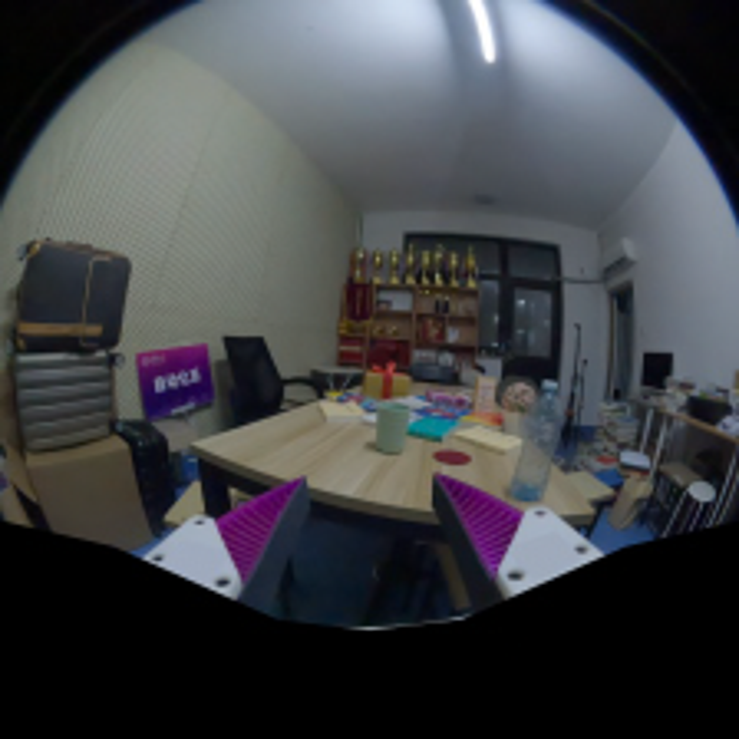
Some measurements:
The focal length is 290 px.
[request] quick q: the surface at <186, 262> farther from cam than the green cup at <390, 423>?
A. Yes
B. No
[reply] A
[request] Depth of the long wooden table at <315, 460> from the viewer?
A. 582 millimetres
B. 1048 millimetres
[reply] A
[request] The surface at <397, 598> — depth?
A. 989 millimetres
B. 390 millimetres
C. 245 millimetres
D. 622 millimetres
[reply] A
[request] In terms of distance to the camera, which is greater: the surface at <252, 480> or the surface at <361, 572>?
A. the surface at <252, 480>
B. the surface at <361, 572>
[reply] B
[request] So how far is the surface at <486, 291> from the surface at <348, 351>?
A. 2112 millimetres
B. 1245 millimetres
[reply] A
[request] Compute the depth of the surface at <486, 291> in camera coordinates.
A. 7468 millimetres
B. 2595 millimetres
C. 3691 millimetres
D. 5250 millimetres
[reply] C
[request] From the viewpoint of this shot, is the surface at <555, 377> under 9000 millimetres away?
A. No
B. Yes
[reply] B
